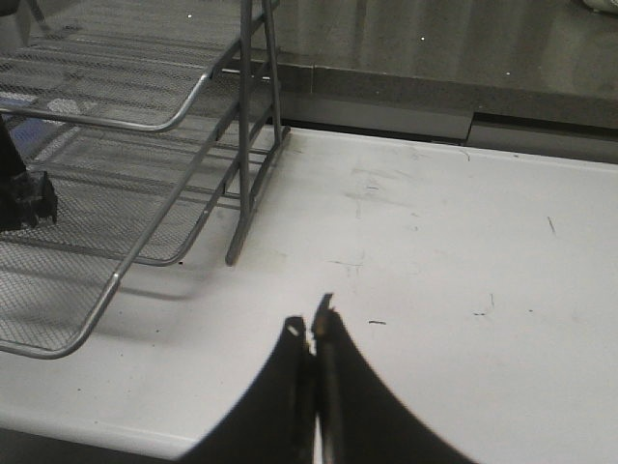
(1) I want the one farther from the camera, the spot at column 86, row 364 or the spot at column 361, row 94.
Solution: spot at column 361, row 94
(2) What's the camera's distance to the spot at column 15, row 200, in millimeters?
Solution: 349
(3) Tell me how far into the scene the spot at column 333, row 304 sits, measured from the camera. Give it in millimeters.
Solution: 438
(4) What depth does the camera see the spot at column 241, row 314 at, in millimeters?
Solution: 425
